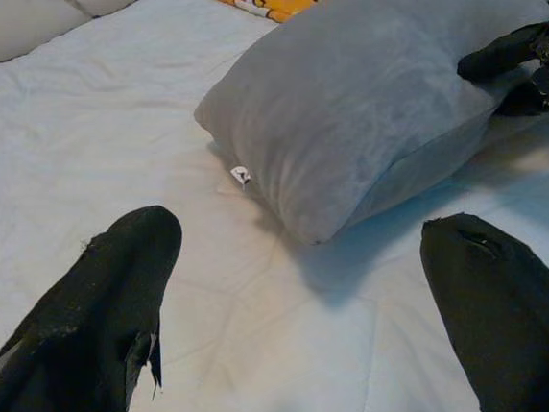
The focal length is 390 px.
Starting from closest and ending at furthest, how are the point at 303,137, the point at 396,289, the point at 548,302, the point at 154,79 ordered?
the point at 548,302
the point at 303,137
the point at 396,289
the point at 154,79

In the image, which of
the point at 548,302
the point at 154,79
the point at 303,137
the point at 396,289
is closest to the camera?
the point at 548,302

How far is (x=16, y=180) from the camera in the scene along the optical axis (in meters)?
0.541

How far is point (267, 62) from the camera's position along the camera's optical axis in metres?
0.320

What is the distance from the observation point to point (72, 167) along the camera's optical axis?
20.95 inches

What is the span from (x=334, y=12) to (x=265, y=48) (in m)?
0.063

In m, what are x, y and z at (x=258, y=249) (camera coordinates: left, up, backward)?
(0.014, -0.040, -0.366)

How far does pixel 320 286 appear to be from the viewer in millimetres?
324

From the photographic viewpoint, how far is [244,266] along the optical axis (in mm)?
355

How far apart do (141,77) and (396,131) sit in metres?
0.557

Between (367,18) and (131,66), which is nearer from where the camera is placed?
(367,18)

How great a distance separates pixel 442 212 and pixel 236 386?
22.1cm

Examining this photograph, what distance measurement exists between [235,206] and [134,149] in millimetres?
205

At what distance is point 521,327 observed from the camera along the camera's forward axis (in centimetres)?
6.7

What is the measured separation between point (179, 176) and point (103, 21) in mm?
701

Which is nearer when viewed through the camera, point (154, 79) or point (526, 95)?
point (526, 95)

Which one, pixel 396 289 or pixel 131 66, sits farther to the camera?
pixel 131 66

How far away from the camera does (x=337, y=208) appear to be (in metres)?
0.247

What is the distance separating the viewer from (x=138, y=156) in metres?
0.517

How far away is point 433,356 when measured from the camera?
276 mm

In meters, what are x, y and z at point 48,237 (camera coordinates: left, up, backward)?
(0.252, -0.035, -0.441)

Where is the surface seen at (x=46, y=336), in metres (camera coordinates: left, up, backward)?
(0.033, -0.019, -0.057)
